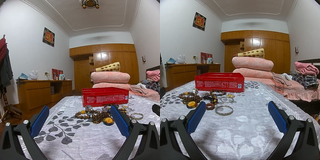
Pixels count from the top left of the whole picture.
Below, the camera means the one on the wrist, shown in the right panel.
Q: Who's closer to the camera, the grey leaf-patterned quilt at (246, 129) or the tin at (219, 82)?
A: grey leaf-patterned quilt
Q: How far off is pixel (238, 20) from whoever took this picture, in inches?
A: 125.5
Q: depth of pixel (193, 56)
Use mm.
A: 2089
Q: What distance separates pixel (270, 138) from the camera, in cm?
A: 9.5
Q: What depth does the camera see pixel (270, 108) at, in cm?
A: 10.3
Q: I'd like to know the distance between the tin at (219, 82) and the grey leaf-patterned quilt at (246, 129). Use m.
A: 0.249
